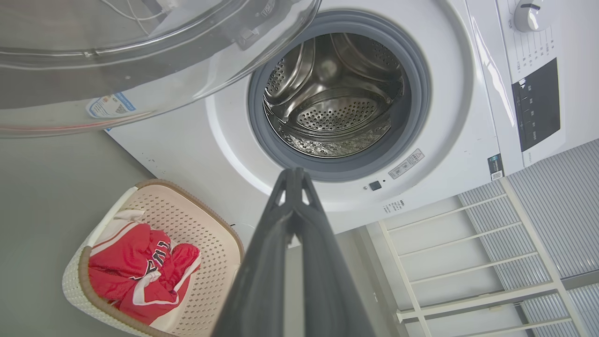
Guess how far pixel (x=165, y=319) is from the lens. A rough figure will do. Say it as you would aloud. four hundred fifty-six millimetres
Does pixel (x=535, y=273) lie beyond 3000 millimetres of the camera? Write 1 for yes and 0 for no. 0
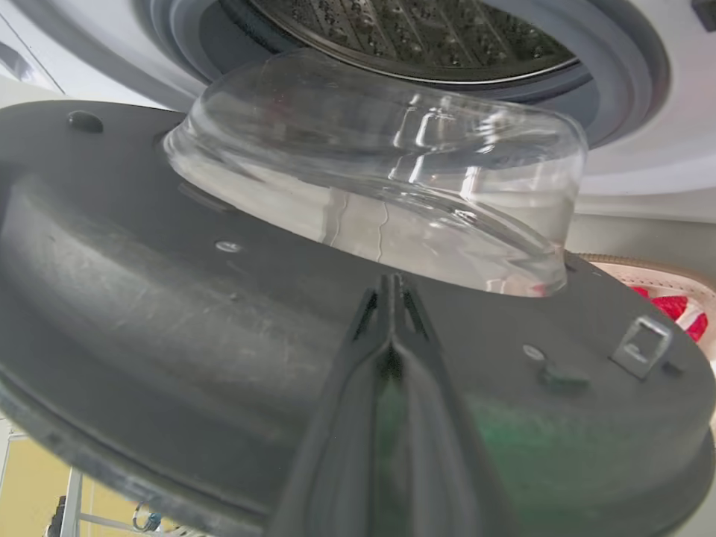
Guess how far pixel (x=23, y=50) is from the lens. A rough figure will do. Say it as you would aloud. two hundred eighty-five millimetres
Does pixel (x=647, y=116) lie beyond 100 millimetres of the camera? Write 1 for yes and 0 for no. 1
